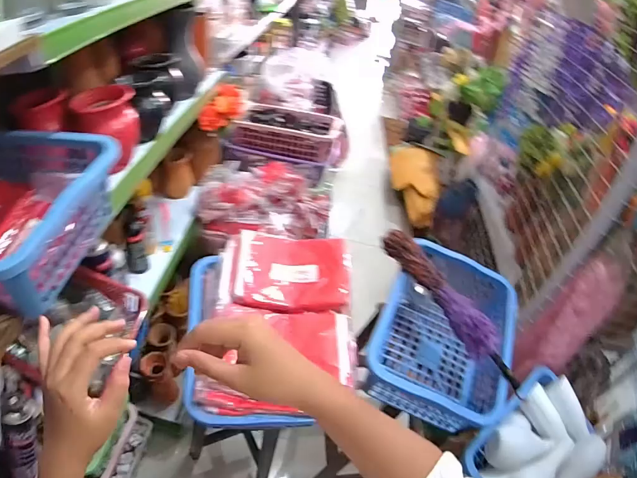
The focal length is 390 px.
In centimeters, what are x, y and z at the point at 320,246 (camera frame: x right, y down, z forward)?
(0.5, 1.7, 90.5)

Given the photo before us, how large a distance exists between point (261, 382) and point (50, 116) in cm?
66.7

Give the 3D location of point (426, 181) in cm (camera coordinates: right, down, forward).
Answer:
(66.0, -33.7, 224.0)

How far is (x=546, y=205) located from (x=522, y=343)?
423 millimetres

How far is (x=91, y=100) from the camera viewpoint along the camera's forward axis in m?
0.633

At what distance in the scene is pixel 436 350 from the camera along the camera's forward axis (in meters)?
0.885

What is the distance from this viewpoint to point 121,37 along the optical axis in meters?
0.769

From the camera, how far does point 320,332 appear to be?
2.474 feet

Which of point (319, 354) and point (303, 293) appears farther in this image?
point (303, 293)

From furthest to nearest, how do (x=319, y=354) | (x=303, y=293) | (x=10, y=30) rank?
(x=303, y=293)
(x=319, y=354)
(x=10, y=30)

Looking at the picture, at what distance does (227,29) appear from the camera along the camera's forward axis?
1.427 m

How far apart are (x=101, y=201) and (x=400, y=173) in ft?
7.088

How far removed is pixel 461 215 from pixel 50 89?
5.399 ft

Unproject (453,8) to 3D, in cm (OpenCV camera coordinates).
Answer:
(163.8, -249.0, 354.1)

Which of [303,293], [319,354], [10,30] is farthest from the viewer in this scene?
[303,293]

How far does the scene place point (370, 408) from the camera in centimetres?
33.4

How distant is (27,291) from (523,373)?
1139 millimetres

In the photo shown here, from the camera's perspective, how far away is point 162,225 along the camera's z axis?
1179 mm

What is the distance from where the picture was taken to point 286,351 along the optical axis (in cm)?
32.3

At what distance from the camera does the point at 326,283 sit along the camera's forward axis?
83.9 centimetres

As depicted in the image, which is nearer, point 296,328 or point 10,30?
point 10,30

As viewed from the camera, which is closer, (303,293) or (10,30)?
(10,30)

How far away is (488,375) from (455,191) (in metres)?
1.159
